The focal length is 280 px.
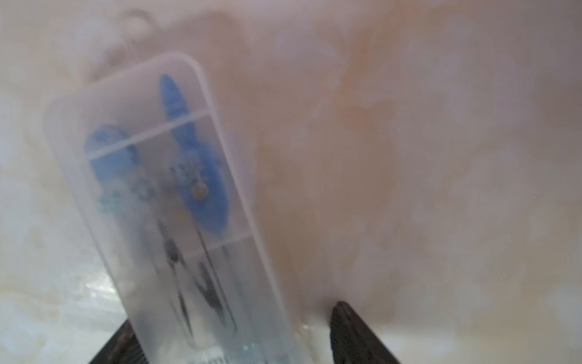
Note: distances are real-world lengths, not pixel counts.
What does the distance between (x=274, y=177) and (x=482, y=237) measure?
0.230ft

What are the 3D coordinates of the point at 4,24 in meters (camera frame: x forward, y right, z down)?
(0.064, -0.080, -0.041)

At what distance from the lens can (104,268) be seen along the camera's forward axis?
85 millimetres

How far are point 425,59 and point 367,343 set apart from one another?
0.076 m

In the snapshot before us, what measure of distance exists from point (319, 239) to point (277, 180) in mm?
23

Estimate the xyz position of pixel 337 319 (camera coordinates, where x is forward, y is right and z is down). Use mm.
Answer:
(98, 14, 41)

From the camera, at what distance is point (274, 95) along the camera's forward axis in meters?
0.083

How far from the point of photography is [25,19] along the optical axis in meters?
0.065

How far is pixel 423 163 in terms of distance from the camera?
96mm

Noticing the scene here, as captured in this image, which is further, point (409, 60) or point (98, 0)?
point (409, 60)

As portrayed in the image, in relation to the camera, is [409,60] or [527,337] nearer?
[409,60]

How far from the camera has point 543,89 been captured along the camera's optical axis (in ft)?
0.318

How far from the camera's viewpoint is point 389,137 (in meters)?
0.092

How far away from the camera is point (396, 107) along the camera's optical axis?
3.55 inches

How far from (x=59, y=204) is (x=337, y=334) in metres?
0.096

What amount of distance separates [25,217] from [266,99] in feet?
0.273

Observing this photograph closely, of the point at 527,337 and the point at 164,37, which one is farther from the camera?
the point at 527,337

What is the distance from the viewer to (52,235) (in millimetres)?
80

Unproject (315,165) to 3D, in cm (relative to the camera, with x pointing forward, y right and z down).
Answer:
(9.0, 0.7, -0.5)

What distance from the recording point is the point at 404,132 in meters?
0.093

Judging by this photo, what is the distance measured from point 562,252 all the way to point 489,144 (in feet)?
0.142
